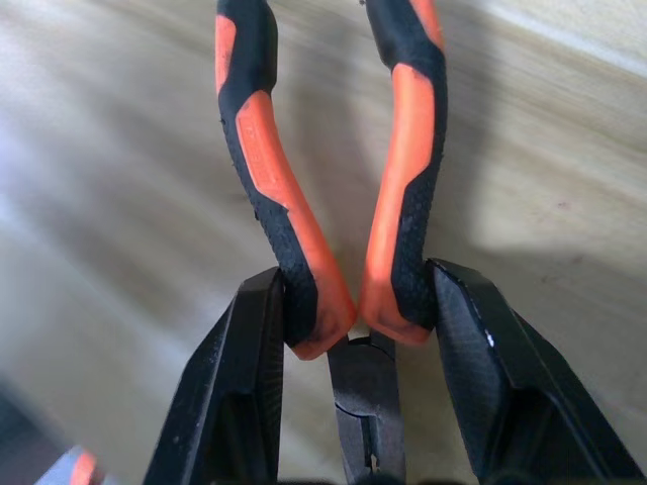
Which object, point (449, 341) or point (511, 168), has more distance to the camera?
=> Point (511, 168).
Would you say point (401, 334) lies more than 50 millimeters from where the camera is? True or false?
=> True.
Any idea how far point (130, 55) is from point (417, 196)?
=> 132 millimeters.
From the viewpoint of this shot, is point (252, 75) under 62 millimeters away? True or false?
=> False.
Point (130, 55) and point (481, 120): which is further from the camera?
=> Point (130, 55).
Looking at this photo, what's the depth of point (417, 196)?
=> 88 millimeters.
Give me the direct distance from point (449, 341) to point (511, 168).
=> 58 millimeters.
